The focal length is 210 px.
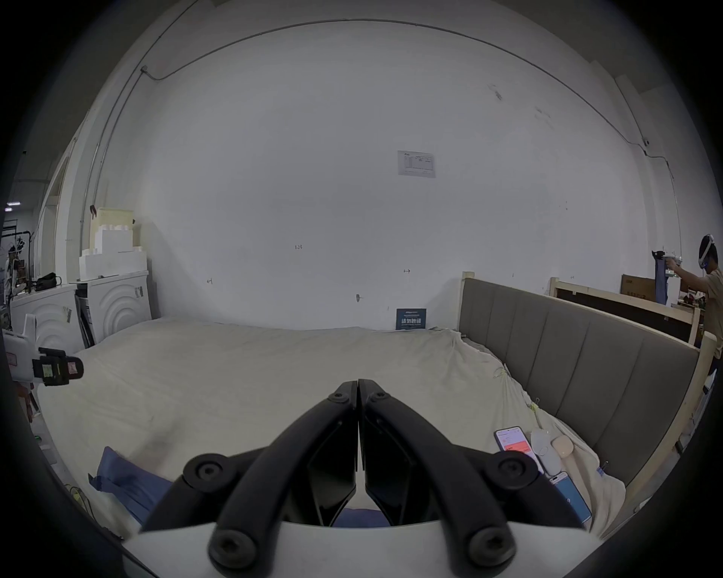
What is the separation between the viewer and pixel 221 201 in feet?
3.61

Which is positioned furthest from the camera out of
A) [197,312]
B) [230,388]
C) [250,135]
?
[197,312]

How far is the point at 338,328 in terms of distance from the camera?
117.7 centimetres

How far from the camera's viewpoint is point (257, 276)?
1173mm

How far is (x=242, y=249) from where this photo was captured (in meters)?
1.15

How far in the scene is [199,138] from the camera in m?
1.01

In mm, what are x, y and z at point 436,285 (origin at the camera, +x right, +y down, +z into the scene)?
(426, -24, 1182)

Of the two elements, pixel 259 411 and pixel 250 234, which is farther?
pixel 250 234

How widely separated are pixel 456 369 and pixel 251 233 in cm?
125.2

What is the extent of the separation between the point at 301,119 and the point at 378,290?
1175 millimetres

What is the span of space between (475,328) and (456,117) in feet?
4.30

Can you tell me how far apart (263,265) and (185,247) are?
666mm

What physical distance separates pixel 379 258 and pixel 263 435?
0.98 m

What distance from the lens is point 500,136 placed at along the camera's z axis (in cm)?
101.6

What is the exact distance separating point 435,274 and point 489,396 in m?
0.78

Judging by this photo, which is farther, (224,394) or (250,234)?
(250,234)

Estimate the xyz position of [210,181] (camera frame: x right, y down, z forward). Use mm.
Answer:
(-1013, -725, 1075)

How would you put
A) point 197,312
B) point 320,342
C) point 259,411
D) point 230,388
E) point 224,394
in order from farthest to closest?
1. point 197,312
2. point 320,342
3. point 230,388
4. point 224,394
5. point 259,411

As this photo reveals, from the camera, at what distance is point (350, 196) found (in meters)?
1.11

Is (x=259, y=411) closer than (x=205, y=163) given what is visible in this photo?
Yes

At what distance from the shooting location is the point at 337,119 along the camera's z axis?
3.372 feet

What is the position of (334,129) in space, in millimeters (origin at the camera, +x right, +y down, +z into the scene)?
(-161, -957, 1039)

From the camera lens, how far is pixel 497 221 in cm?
112.0
